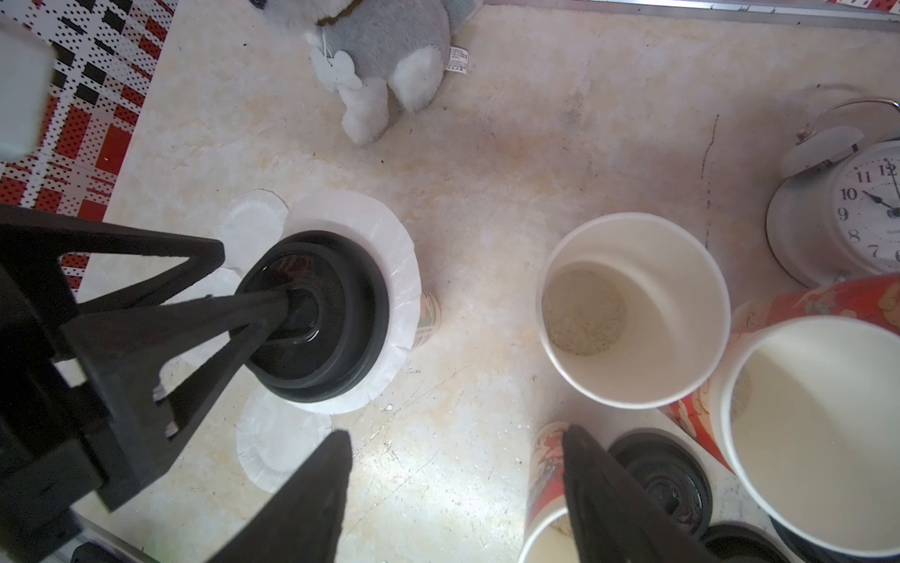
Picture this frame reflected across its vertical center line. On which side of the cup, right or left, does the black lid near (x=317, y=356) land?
right
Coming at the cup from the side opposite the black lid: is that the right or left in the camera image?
right
